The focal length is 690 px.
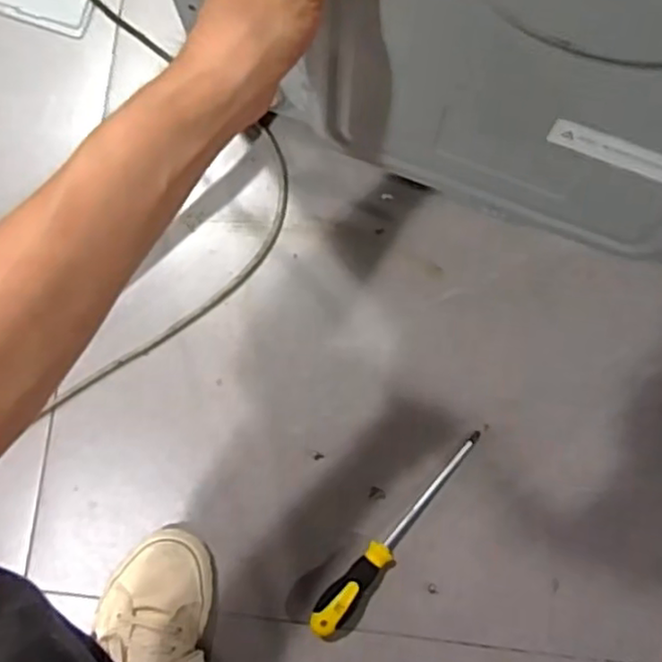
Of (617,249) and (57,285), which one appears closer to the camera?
(57,285)

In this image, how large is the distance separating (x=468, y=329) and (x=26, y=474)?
0.474 metres

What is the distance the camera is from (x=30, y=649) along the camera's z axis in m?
0.306

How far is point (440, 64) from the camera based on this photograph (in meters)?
0.435

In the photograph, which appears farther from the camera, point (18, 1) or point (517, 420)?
point (18, 1)

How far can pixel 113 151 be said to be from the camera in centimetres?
34.0

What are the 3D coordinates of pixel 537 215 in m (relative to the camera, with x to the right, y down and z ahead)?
(0.166, -0.092, 0.550)

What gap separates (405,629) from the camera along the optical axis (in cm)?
66.2

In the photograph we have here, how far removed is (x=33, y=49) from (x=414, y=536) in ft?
2.138

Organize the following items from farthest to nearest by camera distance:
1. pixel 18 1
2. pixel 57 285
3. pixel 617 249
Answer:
1. pixel 18 1
2. pixel 617 249
3. pixel 57 285

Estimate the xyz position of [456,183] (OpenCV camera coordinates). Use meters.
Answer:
(0.100, -0.116, 0.548)

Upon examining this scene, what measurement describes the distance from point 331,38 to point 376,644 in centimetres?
54.1

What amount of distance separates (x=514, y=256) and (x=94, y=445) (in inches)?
18.73

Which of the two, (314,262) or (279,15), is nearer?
(279,15)

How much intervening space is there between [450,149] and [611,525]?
411 mm

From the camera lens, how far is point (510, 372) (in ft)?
2.326

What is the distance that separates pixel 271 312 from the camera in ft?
2.374

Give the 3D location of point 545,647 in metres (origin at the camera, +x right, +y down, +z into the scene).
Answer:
(0.212, 0.313, 0.654)

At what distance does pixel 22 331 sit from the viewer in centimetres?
33.3

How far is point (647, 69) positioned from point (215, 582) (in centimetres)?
57.3

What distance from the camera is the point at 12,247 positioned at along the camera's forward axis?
329 millimetres

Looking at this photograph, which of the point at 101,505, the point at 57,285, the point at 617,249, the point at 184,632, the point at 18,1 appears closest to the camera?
the point at 57,285

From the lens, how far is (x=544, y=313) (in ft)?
2.342
